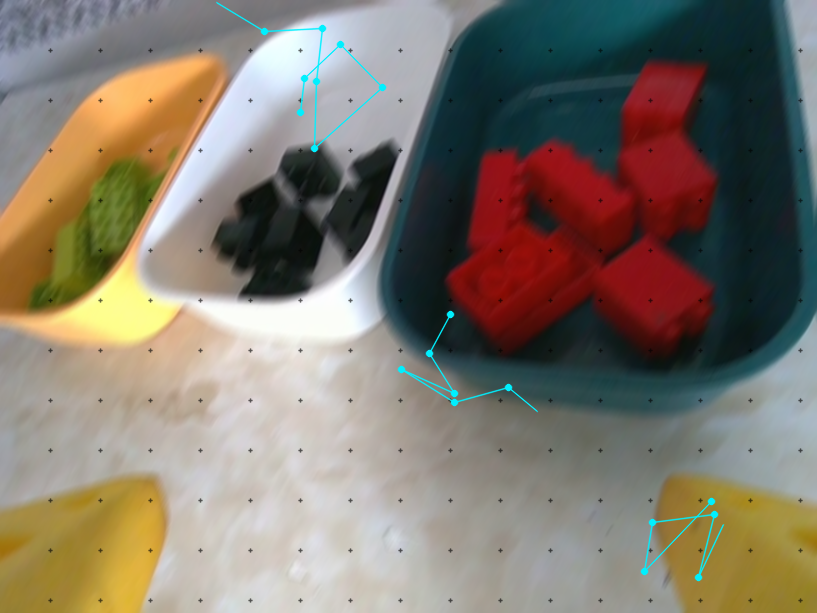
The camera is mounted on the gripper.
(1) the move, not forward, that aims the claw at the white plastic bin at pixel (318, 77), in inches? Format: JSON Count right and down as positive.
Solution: {"right_in": -2.8, "down_in": -2.7}
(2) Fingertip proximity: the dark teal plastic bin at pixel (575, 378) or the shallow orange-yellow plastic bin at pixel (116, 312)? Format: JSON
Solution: {"result": "dark teal plastic bin"}
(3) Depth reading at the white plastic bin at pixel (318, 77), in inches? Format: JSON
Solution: {"result_in": 15.7}
